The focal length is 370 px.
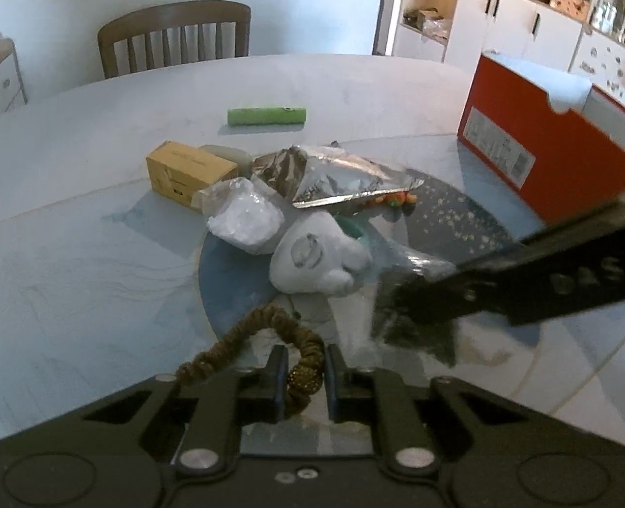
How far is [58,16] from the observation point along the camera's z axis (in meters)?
0.720

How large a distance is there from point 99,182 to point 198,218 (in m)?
0.113

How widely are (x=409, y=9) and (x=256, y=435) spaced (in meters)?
3.287

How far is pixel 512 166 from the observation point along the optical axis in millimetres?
321

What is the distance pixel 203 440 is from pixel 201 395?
2.5cm

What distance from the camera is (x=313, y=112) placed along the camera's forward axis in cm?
39.0

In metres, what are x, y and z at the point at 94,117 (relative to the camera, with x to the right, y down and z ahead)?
(-0.261, -0.167, 0.363)

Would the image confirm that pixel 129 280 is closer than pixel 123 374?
No

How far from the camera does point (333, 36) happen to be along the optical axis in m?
1.193

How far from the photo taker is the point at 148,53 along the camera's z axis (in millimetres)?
893

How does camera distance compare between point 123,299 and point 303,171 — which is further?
point 303,171

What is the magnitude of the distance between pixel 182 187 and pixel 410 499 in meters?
0.247

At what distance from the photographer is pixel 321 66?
19.91 inches

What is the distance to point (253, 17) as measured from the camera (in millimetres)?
1029

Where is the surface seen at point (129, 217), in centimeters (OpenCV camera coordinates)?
(-13.7, -2.8, 25.1)

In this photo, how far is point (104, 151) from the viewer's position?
0.312m

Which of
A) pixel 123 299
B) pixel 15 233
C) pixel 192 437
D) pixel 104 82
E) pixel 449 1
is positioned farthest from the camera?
pixel 449 1

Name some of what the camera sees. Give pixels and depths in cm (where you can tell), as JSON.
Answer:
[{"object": "round table", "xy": [46, 177], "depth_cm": 28.1}, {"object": "brown hair scrunchie", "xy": [304, 372]}]
